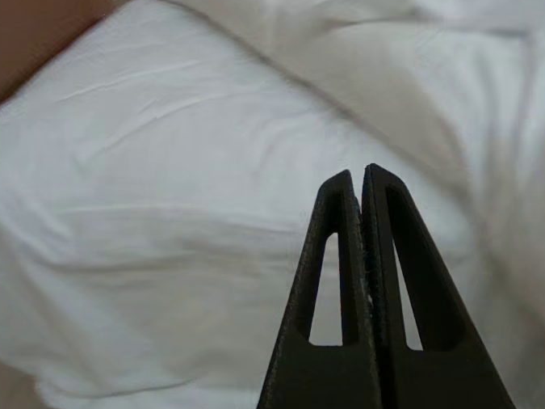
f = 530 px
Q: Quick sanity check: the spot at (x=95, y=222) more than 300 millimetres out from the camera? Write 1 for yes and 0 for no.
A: 1
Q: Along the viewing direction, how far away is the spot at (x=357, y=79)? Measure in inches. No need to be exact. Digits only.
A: 20
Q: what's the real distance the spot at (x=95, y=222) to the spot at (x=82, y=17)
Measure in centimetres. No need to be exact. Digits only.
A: 230
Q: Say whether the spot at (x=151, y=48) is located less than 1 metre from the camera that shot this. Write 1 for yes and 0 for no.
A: 1
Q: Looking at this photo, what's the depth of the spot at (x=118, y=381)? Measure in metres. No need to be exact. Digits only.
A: 0.54
